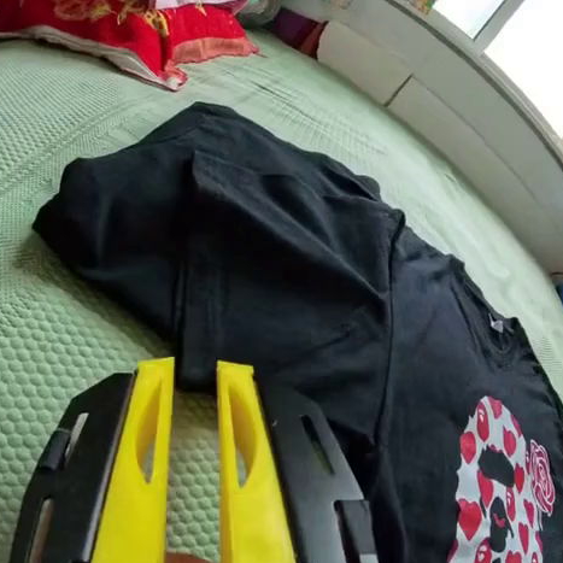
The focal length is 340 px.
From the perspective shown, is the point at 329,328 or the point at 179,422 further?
the point at 329,328

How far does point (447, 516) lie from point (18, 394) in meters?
0.320

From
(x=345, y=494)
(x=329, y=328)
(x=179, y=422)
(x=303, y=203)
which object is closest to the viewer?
(x=345, y=494)

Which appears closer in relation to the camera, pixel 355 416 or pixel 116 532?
pixel 116 532

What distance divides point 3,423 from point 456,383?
371mm

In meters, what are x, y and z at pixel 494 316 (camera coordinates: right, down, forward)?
(0.326, 0.031, 0.477)

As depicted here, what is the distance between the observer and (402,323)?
29.6 centimetres

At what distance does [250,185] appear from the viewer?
0.898 feet

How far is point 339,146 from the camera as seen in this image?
1.863ft

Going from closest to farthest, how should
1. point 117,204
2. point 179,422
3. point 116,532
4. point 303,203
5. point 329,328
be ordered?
point 116,532, point 179,422, point 117,204, point 329,328, point 303,203

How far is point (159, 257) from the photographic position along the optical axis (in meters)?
0.203

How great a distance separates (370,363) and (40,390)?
213mm

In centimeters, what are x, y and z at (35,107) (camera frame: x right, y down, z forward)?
(-21.7, -18.9, 25.9)

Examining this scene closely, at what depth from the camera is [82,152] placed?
0.241 m

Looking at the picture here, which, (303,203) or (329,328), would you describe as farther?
(303,203)

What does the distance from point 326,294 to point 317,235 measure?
0.054 metres

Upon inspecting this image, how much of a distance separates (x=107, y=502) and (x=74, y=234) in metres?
0.159

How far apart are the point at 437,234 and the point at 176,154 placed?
44.0 centimetres

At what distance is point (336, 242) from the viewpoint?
0.955 feet

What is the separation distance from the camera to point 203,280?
0.207 meters

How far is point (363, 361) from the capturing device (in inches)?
9.32

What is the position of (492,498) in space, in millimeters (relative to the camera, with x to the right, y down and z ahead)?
(230, 193, 267)

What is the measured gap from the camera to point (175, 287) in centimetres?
19.7
